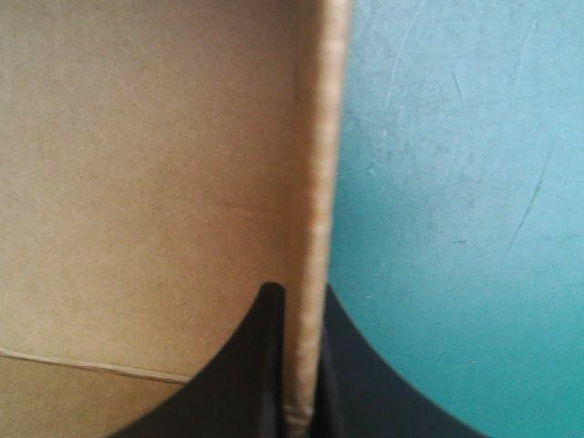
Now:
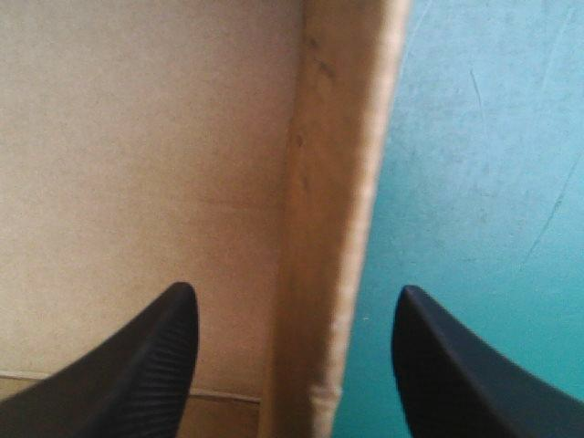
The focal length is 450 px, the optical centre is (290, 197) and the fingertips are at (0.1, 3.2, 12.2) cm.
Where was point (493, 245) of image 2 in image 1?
[481, 227]
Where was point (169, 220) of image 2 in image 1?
[189, 222]
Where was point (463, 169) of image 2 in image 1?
[450, 158]
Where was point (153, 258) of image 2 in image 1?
[176, 257]
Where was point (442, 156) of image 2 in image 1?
[431, 147]
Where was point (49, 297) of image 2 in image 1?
[83, 291]
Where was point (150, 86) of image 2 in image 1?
[168, 95]
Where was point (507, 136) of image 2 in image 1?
[488, 129]
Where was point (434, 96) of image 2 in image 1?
[422, 95]
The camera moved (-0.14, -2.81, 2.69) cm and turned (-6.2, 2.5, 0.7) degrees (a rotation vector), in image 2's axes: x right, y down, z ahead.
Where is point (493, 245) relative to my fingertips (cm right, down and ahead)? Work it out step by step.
Match in image 1: (481, 227)
Lens distortion: small
Corrected for the turn = (481, 227) rotated by (6.2, -2.5, -0.7) degrees = (458, 176)
Parallax in y = 176 - 245 = -69 px
Pixels from centre = 176 - 197 = -21 px
Depth = (focal length * move down - pixels from centre * move ahead) / parallax = (450 * (-2.81) - (-21) * 2.69) / (-69) = (-1264.5 - (-56.49)) / (-69) = -1208.01 / (-69) = 17.5 cm
Right of the camera = (x - centre x) * depth / focal length = (493 - 290) * 17.5 / 450 = 7.9 cm
Down from the camera = (y - centre y) * depth / focal length = (245 - 197) * 17.5 / 450 = 1.9 cm
From the fingertips = (right, down, depth) - fingertips = (7.9, 1.9, 17.5) - (0.1, 3.2, 12.2) = (7.8, -1.3, 5.3) cm
Would the fingertips close on that exact spot? no
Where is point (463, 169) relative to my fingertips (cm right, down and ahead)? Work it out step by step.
Match in image 1: (450, 158)
Lens distortion: small
Corrected for the turn = (450, 158) rotated by (6.2, -2.5, -0.7) degrees = (430, 107)
Parallax in y = 107 - 169 = -62 px
Pixels from centre = 107 - 197 = -90 px
Depth = (focal length * move down - pixels from centre * move ahead) / parallax = (450 * (-2.81) - (-90) * 2.69) / (-62) = (-1264.5 - (-242.1)) / (-62) = -1022.4 / (-62) = 16.5 cm
Right of the camera = (x - centre x) * depth / focal length = (463 - 290) * 16.5 / 450 = 6.3 cm
Down from the camera = (y - centre y) * depth / focal length = (169 - 197) * 16.5 / 450 = -1.0 cm
From the fingertips = (right, down, depth) - fingertips = (6.3, -1.0, 16.5) - (0.1, 3.2, 12.2) = (6.2, -4.2, 4.3) cm
Would the fingertips close on that exact spot? no
